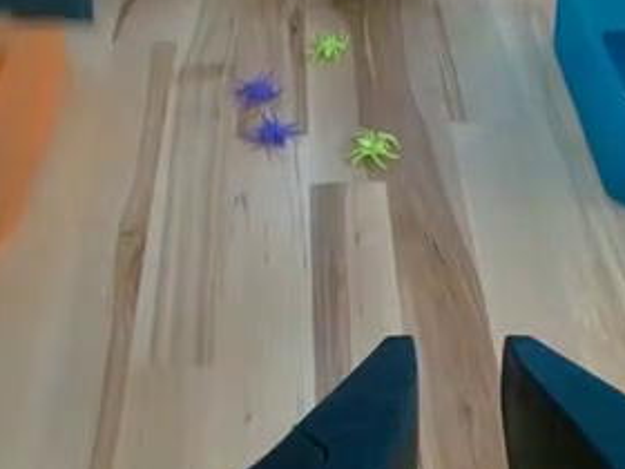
Of point [293, 235] and point [141, 45], which one is farther from the camera?
Point [141, 45]
So how far is point [293, 235] from point [141, 45] (centimetres)?
About 19.9 centimetres
Does the gap between the lens and point [77, 362] exceed 16 centimetres? Return a boolean.
True
What's the z-distance of point [393, 135] from the camera (centimetres)?
About 44.5 centimetres
What distance separates point [309, 222] from the camera (centimetres)?
About 40.6 centimetres
What distance separates point [574, 418] from the camera (centimetres)?
About 7.3 centimetres
Estimate how far from the lens point [416, 115] is. [centimetres]
About 45.6 centimetres
